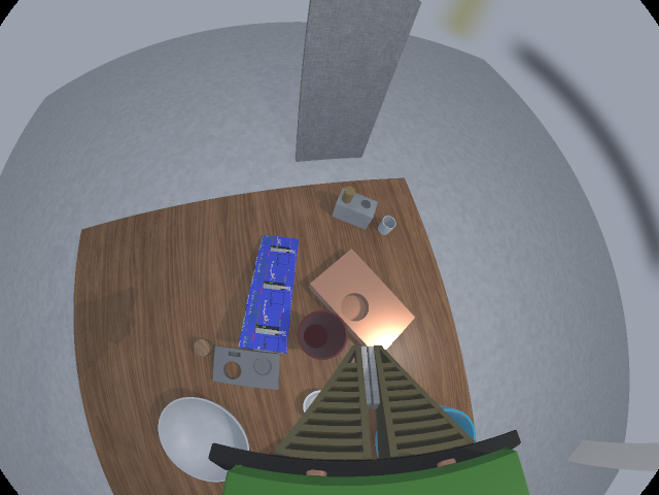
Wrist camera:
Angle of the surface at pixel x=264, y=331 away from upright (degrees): 71
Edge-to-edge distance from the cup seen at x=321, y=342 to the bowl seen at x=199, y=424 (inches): 7
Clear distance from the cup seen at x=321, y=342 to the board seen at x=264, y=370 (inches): 2
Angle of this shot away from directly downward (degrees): 23
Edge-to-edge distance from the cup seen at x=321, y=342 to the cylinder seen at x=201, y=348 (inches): 7
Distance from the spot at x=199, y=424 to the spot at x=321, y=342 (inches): 12
